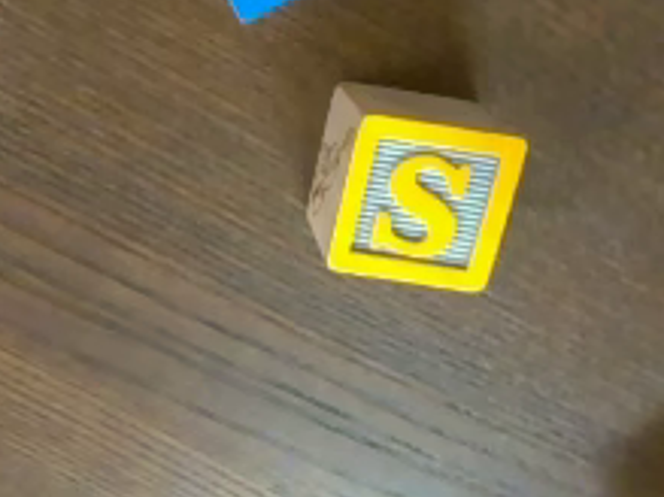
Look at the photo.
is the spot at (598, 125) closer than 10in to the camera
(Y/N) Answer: Y
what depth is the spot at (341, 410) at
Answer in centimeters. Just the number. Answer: 23.4
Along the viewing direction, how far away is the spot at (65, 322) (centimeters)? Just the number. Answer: 21.7
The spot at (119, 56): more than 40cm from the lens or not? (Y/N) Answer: N
